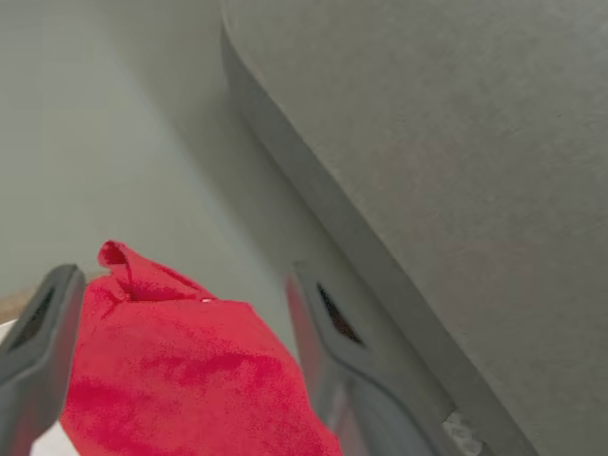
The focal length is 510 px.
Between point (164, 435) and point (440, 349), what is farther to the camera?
point (440, 349)

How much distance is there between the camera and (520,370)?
1.259 ft

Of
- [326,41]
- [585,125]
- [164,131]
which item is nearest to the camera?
[585,125]

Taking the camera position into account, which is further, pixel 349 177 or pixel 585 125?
pixel 349 177

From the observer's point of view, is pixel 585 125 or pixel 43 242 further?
pixel 43 242

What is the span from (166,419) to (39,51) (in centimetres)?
42.4

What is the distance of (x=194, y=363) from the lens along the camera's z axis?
244 mm

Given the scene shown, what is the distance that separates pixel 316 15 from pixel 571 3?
0.510ft

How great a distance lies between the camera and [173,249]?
0.451 metres

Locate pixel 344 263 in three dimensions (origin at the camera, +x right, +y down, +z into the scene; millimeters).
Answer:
(39, 36, 536)

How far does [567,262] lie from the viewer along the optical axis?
335 mm

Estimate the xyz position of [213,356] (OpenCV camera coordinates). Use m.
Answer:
(-0.043, 0.063, 0.241)

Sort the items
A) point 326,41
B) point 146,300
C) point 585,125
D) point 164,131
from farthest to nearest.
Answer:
point 164,131 → point 326,41 → point 585,125 → point 146,300

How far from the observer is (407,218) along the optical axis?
1.295 feet

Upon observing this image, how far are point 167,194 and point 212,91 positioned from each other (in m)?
0.157

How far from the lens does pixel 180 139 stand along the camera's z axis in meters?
0.518

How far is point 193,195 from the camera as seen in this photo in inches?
19.36

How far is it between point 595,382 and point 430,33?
237mm

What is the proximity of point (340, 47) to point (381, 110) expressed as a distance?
0.055 meters

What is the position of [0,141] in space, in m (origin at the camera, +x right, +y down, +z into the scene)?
(-0.275, -0.081, 0.414)

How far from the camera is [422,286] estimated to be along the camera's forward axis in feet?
1.348

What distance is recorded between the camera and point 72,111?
0.470 m

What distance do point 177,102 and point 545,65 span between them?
1.164 ft
